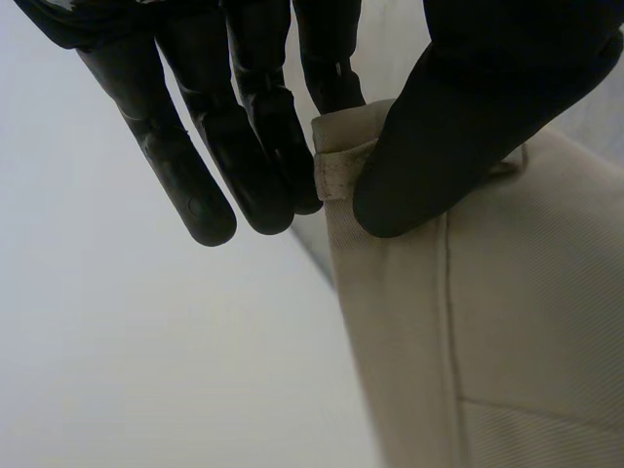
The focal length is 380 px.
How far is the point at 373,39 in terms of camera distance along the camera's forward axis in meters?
0.631

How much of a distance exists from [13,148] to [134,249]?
0.348 metres

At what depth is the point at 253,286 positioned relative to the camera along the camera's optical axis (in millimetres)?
684

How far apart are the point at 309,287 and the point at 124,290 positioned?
0.355 meters

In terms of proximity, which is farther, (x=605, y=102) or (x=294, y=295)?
(x=294, y=295)

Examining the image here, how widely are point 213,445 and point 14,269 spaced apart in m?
0.517

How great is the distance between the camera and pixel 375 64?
0.630 m

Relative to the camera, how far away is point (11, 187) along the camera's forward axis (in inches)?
30.32

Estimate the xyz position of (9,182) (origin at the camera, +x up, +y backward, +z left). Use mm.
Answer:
(111, -771, 618)

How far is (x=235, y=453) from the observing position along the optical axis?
639mm

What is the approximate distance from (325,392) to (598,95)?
587mm

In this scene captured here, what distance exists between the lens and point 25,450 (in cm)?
69.4

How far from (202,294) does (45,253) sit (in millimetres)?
337

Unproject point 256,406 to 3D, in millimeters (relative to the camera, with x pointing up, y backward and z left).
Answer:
(-286, -646, 95)

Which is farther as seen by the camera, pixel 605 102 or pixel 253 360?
pixel 253 360

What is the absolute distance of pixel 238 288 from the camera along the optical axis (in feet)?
2.261

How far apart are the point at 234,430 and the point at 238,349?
0.440ft

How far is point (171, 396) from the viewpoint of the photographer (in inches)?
26.63

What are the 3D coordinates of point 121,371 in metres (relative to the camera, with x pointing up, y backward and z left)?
(-0.247, -0.697, 0.352)

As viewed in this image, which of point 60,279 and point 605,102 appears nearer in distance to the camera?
point 605,102

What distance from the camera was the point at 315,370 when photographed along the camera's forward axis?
63.5 centimetres
